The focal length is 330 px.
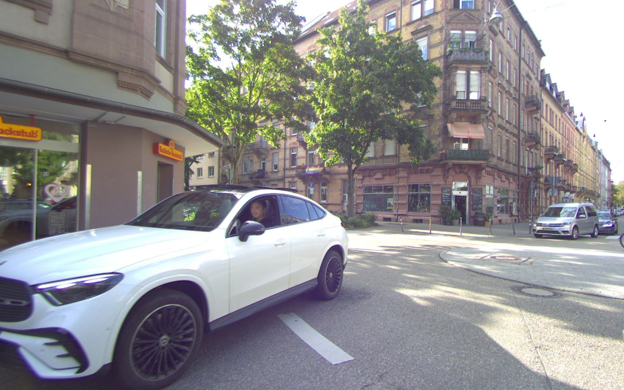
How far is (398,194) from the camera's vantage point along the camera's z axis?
2706 centimetres

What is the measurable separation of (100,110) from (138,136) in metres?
1.28

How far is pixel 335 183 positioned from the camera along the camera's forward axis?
32.1 m

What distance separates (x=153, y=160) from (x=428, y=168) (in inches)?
836

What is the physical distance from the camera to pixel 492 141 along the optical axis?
2672cm

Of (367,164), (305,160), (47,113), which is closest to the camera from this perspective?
(47,113)

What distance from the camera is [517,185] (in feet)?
106

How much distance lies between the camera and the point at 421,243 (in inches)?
470

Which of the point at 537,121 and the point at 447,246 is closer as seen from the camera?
the point at 447,246

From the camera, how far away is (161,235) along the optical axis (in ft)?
10.1

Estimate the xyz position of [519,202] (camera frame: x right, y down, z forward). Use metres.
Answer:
(21.14, 0.69, 33.69)

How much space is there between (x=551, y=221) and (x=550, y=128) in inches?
1463

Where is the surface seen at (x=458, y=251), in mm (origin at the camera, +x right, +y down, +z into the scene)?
(4152, 1546, 9432)

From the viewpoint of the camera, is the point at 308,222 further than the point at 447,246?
No

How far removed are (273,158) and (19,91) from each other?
33819 mm

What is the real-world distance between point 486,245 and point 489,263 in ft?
12.4

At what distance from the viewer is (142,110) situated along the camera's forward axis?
22.6 feet

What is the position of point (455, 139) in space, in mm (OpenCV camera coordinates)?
(11029, -4097, 25530)

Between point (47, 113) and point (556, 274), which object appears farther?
point (47, 113)

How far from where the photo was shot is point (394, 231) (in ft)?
60.9

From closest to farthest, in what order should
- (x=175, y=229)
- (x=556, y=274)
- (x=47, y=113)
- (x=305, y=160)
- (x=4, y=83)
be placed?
(x=175, y=229)
(x=4, y=83)
(x=556, y=274)
(x=47, y=113)
(x=305, y=160)

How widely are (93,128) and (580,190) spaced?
3035 inches

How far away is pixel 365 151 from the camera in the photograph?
97.5 feet
